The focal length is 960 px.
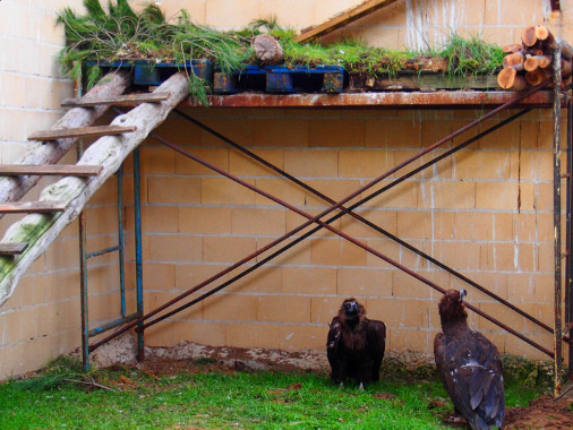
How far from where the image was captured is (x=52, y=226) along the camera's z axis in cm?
607

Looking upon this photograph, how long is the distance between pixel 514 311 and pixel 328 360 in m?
1.63

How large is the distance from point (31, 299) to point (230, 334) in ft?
6.05

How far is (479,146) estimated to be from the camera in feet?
26.5

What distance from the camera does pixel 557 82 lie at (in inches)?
274

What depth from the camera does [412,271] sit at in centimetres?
819

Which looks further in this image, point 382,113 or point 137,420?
point 382,113

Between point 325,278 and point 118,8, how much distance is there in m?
2.91

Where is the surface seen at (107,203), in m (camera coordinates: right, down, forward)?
(-1.59, -0.10, 8.63)

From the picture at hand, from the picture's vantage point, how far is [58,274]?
794 centimetres

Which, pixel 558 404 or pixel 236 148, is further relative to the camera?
pixel 236 148

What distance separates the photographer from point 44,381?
731 cm

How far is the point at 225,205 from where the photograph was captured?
8.59 metres

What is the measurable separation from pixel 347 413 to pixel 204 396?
1181 millimetres

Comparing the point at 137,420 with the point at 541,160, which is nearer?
the point at 137,420

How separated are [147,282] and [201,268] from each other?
529 millimetres

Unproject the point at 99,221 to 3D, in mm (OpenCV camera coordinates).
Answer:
(-1636, 57, 8517)

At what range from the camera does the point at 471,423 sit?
6.30 metres

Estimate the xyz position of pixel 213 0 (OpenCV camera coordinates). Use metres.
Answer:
(-0.64, -1.89, 8.62)

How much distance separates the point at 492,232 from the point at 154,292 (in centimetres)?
308

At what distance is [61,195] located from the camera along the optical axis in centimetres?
622
